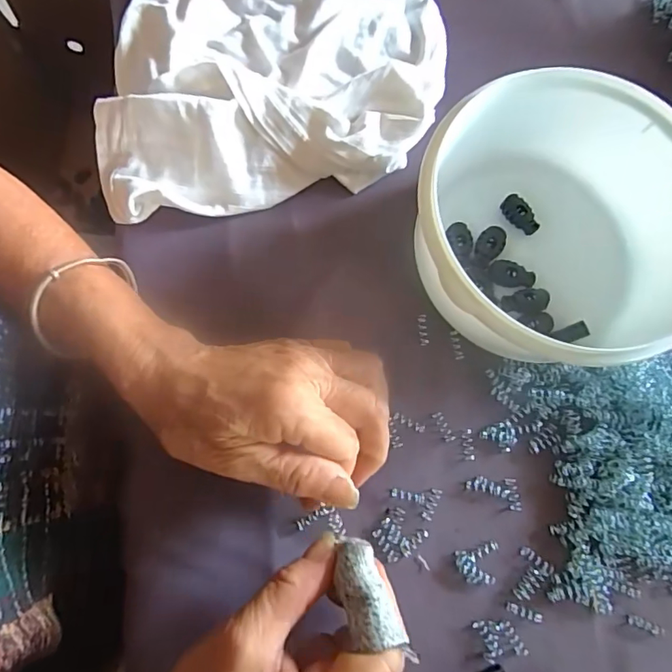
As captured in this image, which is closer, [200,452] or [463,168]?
[200,452]

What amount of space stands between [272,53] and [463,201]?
158 millimetres

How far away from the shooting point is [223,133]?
0.998 ft

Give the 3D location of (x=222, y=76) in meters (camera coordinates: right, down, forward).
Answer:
(-0.069, -0.158, 0.301)

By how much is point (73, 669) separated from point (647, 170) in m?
0.49

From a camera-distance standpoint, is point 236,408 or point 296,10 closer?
point 236,408

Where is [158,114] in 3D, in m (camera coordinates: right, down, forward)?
(-0.108, -0.135, 0.302)

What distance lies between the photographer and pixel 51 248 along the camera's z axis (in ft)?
0.87

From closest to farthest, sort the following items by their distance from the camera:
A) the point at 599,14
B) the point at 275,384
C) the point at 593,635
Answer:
the point at 275,384
the point at 593,635
the point at 599,14

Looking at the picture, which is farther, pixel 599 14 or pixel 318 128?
pixel 599 14

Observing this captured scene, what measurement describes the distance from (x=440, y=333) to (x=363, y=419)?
92mm

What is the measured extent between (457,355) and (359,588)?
149 mm

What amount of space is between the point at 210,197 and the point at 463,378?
0.20m

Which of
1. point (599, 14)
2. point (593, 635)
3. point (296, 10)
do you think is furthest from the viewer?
point (599, 14)

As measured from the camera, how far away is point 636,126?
286 mm

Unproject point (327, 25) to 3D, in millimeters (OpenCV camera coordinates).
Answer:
(-5, -199, 316)

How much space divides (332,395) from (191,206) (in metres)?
0.16

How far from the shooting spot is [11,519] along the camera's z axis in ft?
0.85

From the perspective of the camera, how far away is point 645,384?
294 mm

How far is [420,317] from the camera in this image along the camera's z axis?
0.31 metres

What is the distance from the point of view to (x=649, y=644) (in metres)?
0.28

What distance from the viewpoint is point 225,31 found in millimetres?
318

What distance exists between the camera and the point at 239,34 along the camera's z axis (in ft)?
1.03
